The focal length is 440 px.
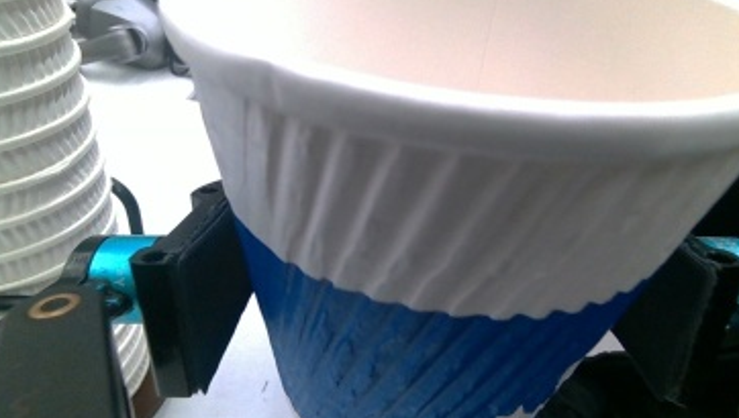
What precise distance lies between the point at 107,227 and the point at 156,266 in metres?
0.148

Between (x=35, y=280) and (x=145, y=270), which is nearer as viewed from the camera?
(x=145, y=270)

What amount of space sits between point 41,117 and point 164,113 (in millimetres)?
406

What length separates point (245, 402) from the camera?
11.02 inches

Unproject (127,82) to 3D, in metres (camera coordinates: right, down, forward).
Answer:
(-0.911, -0.478, 1.658)

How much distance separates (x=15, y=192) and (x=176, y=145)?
0.342 meters

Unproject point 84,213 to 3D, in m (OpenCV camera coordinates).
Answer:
(-0.114, 0.002, 0.178)

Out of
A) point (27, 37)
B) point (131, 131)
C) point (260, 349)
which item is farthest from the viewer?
point (131, 131)

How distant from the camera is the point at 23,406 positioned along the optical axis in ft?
0.164

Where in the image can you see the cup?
(472,206)

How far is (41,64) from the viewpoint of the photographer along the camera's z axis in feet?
0.463

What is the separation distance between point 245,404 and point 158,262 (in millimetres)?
238

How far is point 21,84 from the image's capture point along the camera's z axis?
137 millimetres

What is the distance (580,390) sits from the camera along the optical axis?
0.378 meters

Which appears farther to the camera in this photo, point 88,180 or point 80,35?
point 80,35

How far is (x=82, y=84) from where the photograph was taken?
0.168 metres

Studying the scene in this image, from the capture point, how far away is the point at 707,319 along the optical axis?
0.075 meters

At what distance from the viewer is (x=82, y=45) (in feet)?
5.373
